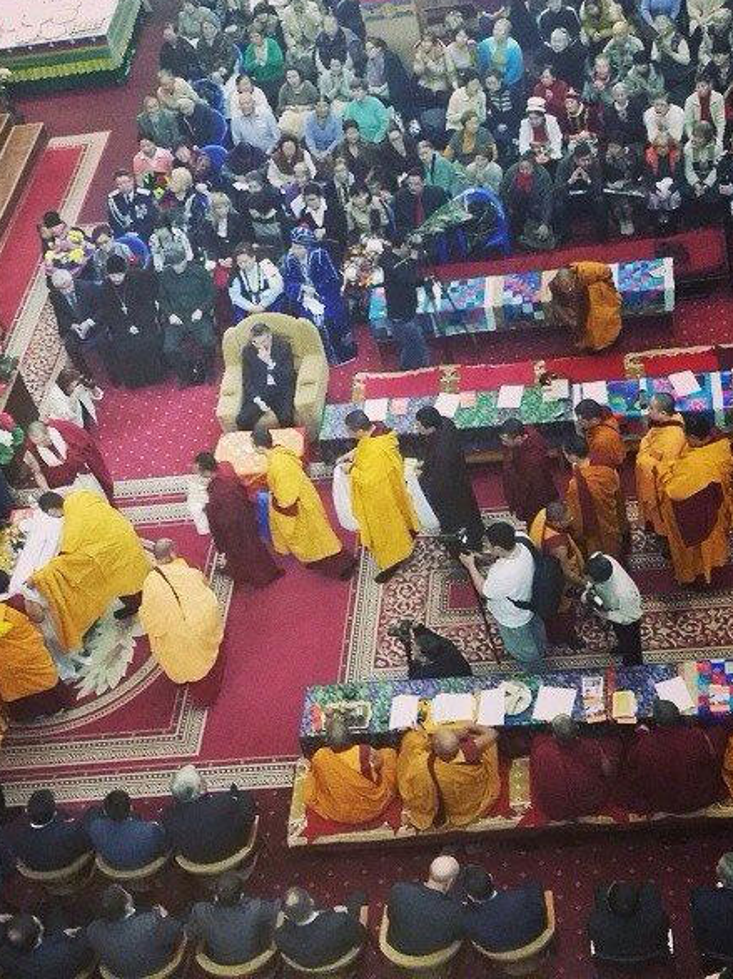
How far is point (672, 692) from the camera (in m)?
8.51
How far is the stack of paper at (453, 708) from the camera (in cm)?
880.1
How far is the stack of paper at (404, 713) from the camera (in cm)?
890.6
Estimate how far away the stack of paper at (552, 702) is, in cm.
861.7
